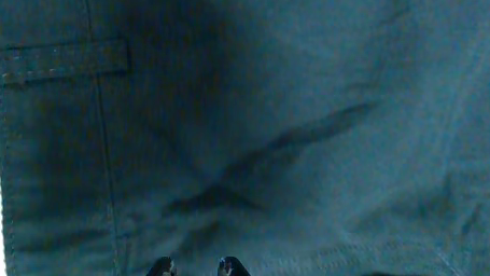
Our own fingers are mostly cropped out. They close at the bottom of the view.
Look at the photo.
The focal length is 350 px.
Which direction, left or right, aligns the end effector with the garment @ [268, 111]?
right
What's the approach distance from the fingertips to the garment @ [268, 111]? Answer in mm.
81
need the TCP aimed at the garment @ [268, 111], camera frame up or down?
up
